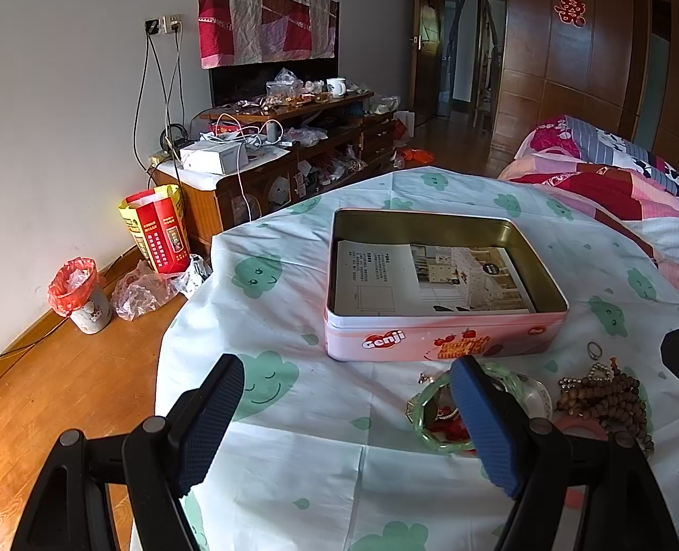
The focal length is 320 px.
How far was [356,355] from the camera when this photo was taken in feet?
0.768

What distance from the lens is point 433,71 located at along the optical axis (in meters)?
3.026

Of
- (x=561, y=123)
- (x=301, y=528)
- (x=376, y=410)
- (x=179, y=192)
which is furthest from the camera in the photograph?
(x=561, y=123)

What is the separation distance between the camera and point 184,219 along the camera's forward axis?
1.193 m

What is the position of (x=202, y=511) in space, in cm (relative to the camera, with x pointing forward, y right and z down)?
(13.9, -8.1, 13.8)

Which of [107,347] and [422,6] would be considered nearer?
[107,347]

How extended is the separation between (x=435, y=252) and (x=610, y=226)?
45.4 cm

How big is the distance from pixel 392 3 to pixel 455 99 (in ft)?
8.603

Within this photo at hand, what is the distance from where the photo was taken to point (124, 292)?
101.9cm

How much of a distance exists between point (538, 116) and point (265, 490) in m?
3.214

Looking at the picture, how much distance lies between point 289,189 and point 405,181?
101.5 centimetres

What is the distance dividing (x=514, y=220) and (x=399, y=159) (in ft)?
6.214

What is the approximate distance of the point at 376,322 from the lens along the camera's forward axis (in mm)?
213

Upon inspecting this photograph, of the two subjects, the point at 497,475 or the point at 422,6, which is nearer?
the point at 497,475

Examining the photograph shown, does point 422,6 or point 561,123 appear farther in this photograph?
point 422,6

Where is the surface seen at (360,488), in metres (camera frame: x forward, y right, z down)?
(0.155, 0.011, 0.121)

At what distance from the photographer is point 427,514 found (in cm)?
14.0

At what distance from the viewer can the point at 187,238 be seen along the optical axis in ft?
3.982

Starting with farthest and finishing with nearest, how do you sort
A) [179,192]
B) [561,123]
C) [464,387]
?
1. [561,123]
2. [179,192]
3. [464,387]

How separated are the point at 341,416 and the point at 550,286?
209mm

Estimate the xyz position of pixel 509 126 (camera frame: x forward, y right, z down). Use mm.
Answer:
(2509, 1592, -1400)

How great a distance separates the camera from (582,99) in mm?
1900

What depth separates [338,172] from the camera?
5.483 ft
